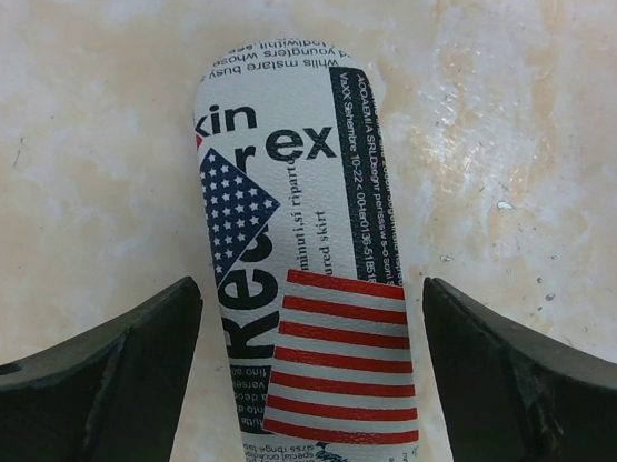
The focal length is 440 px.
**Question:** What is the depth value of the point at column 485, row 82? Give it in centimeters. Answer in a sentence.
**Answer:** In this image, the depth of the point at column 485, row 82 is roughly 16 cm.

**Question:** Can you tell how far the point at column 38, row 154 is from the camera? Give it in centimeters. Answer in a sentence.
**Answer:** The depth of the point at column 38, row 154 is 17 cm.

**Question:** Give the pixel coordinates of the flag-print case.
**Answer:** column 294, row 223

